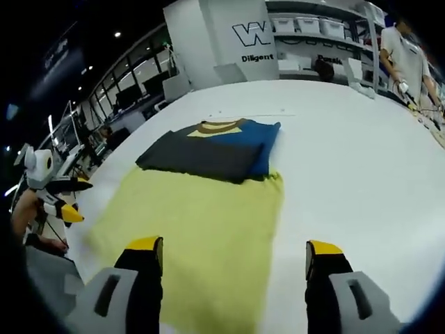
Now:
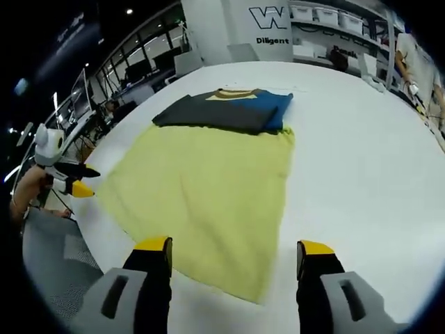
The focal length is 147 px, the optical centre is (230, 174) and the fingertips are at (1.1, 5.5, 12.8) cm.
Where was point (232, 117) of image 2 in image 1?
[214, 162]
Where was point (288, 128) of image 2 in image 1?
[275, 172]
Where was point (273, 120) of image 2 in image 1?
[259, 161]
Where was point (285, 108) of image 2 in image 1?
[272, 142]
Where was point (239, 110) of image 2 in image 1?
[221, 152]
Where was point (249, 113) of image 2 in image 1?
[232, 154]
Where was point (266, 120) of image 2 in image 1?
[251, 163]
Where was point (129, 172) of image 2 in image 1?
[116, 221]
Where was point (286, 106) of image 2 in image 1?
[274, 140]
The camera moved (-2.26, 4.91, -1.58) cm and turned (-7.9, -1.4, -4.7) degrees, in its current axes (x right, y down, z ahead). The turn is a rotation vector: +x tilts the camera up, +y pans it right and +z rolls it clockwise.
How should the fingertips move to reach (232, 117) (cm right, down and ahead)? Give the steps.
Match in image 1: (214, 162)
Lens distortion: too large to triangulate
Depth by eye ~ 27.5 cm
Right of the camera ~ 0.4 cm
Down from the camera ~ -11.1 cm
From the fingertips = (right, down, depth) - fingertips = (0.4, -11.1, 27.5) - (1.1, 5.5, 12.8) = (-0.7, -16.6, 14.7) cm
Between the fingers? no
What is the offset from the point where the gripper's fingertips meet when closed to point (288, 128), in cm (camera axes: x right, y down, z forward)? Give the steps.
Match in image 1: (275, 172)
Lens distortion: too large to triangulate
Depth by eye ~ 22.1 cm
Right of the camera ~ 9.7 cm
Down from the camera ~ -7.6 cm
From the fingertips = (right, down, depth) - fingertips = (9.7, -7.6, 22.1) - (1.1, 5.5, 12.8) = (8.6, -13.1, 9.3) cm
Between the fingers? no
